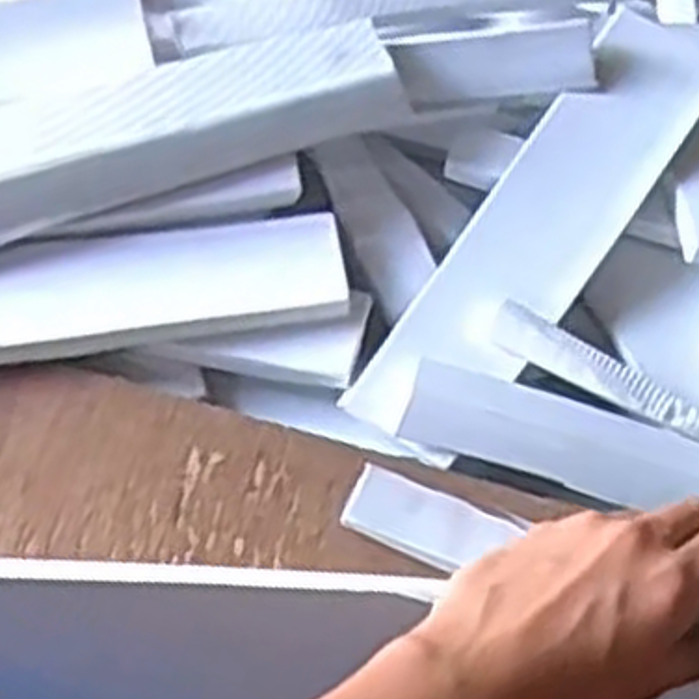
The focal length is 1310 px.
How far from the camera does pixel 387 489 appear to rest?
0.59 m

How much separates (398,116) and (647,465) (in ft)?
0.73

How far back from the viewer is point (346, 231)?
0.69 m

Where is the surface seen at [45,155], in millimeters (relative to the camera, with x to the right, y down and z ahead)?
(-148, -95, 669)

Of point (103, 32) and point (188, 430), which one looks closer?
point (188, 430)

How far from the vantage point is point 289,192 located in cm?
67.3

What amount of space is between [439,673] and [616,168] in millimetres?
376

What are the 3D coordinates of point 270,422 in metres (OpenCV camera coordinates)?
(-0.037, 0.036, 0.630)

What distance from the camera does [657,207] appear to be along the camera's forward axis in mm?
680

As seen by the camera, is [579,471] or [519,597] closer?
[519,597]

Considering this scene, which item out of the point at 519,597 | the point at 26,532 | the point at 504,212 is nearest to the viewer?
the point at 519,597

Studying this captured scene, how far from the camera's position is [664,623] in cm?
40.2

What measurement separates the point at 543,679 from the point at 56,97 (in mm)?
423

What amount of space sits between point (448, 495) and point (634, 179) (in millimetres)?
210

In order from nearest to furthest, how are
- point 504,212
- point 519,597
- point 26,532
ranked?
1. point 519,597
2. point 26,532
3. point 504,212

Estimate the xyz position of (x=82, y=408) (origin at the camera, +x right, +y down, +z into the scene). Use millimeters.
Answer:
(-125, 28, 629)

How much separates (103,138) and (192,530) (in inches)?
8.04

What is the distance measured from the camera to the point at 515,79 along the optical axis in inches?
27.87

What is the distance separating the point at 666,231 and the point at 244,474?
252mm

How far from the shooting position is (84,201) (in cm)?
66.7

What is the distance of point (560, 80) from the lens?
70.8 cm

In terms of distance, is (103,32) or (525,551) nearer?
(525,551)

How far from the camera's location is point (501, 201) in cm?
68.0
